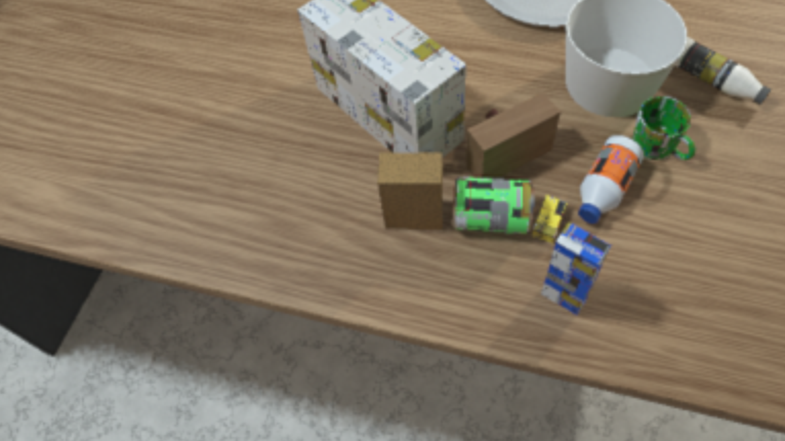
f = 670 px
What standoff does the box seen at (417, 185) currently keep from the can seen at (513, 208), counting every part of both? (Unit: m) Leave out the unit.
0.015
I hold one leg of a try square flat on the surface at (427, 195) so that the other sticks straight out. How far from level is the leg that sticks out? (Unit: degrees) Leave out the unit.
0
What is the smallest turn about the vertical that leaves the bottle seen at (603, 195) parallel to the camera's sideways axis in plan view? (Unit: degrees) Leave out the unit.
57
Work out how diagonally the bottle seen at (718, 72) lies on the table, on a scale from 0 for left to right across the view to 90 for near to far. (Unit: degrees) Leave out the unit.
44
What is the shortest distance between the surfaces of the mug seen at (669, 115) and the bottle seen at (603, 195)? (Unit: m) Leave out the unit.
0.023
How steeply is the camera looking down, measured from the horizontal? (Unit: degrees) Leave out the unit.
61
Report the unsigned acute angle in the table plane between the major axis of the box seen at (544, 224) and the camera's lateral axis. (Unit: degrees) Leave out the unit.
66
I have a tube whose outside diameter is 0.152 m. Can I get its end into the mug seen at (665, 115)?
No
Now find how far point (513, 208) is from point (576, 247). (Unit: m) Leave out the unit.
0.152
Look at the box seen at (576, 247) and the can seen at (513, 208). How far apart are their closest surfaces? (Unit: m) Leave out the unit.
0.062
